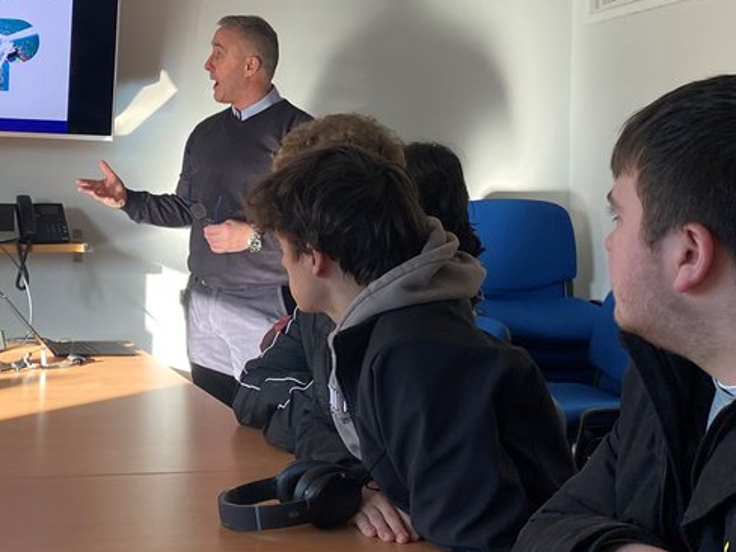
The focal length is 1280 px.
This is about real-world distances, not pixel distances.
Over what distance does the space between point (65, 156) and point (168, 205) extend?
2.23 feet

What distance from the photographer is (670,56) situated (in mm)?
5070

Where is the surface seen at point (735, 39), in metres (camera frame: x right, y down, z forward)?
(1.31, -0.85, 4.67)

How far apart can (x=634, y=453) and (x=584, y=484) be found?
95 mm

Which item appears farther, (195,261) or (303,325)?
(195,261)

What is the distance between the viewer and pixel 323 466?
176cm

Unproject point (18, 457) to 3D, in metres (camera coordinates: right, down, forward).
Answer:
(-0.59, 0.31, 2.14)

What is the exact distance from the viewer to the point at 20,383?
115 inches

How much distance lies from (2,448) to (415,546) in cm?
87

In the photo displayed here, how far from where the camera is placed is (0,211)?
4.97m

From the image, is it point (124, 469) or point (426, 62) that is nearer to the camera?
point (124, 469)

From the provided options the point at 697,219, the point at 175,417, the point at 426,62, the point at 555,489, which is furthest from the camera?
the point at 426,62

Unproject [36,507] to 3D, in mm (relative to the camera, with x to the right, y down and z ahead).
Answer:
(-476, 332, 1827)

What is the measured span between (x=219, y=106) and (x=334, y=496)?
374cm

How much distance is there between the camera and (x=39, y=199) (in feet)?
16.8

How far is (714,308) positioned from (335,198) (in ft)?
2.75

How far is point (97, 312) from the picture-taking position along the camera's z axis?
17.2ft

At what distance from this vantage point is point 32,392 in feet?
9.19

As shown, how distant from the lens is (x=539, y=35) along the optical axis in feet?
18.8

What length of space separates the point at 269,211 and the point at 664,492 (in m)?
0.86

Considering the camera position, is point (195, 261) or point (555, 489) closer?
point (555, 489)

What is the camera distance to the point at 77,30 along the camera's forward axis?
4.95 m

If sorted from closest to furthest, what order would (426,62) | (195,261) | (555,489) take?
(555,489)
(195,261)
(426,62)
